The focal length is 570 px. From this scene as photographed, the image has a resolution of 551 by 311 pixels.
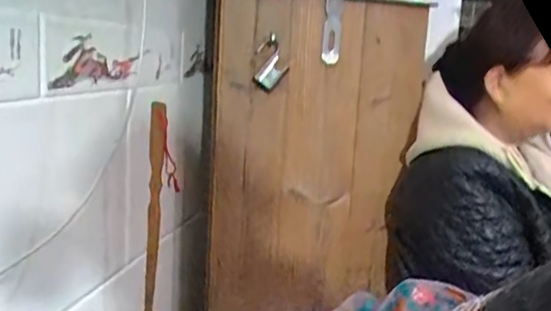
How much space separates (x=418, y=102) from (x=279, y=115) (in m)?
0.273

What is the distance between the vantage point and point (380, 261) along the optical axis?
1.169 m

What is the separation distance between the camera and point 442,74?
1.084 m

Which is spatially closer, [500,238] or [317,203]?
[500,238]

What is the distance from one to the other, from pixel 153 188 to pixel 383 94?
48.5 cm

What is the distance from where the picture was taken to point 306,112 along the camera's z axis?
1.067 meters

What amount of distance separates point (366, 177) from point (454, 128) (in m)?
0.197

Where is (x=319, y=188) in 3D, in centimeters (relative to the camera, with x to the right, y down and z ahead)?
(8.6, 6.4, 111.2)

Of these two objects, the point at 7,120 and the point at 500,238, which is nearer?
the point at 7,120

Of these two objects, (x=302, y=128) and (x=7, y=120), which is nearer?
(x=7, y=120)

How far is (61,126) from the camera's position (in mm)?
804

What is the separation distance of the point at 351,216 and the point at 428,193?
8.33 inches

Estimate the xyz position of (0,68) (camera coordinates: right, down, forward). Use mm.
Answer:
(-283, -89, 591)

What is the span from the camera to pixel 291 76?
104.0 cm

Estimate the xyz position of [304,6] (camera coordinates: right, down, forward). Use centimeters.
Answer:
(5.3, -26.8, 103.4)

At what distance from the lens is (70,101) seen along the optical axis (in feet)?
2.499

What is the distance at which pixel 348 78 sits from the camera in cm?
106.1

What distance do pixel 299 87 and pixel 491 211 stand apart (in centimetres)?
39.1

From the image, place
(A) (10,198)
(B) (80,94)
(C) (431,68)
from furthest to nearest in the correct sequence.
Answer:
1. (C) (431,68)
2. (A) (10,198)
3. (B) (80,94)

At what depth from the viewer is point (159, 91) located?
40.03 inches

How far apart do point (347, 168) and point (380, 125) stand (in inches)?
4.08

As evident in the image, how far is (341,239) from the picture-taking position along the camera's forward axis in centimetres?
114.7

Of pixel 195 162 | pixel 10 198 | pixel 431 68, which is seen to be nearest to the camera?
pixel 10 198
